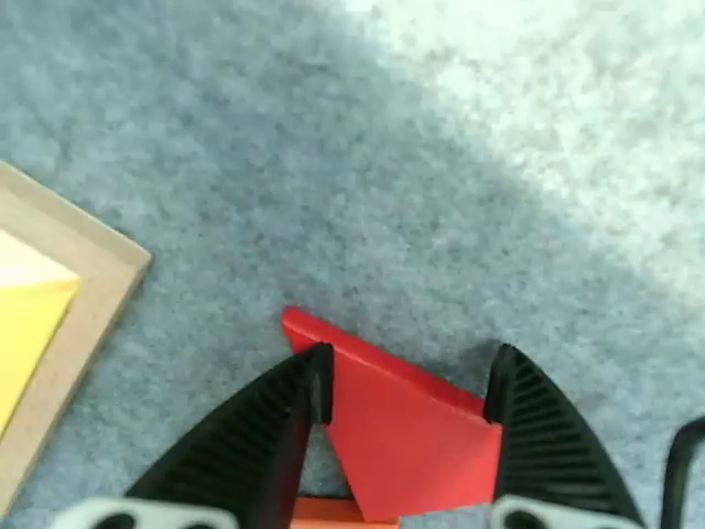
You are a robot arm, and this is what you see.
Along the camera's viewing axis, the point at (483, 384) is 13 cm out.
The camera depth at the point at (148, 504) is 7 cm.
The straight-line distance between the point at (483, 384) and the point at (95, 395) is 10 cm.
The depth of the point at (261, 215) is 11 cm.
In camera coordinates, the point at (324, 414) has a depth of 12 cm.
